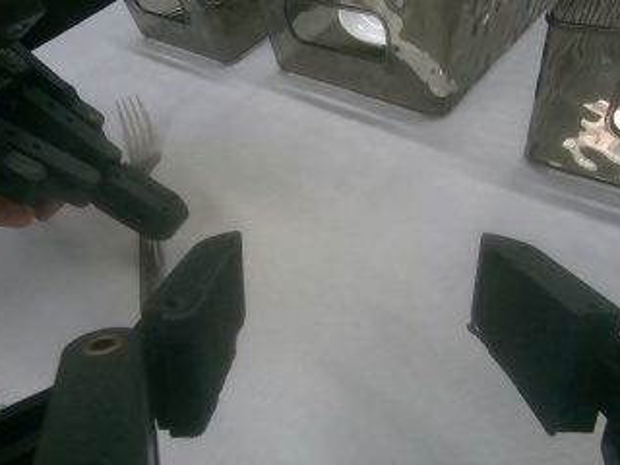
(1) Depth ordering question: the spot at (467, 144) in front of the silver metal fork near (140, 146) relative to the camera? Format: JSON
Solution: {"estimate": true}
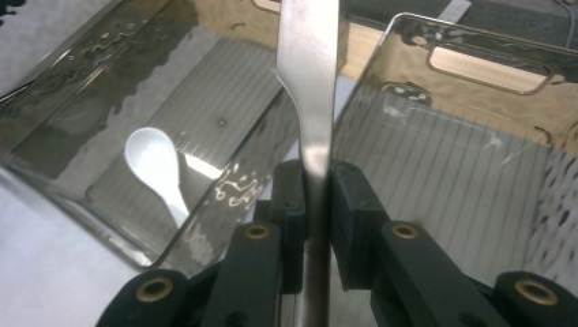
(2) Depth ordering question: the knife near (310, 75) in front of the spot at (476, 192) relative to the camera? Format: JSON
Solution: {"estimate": true}
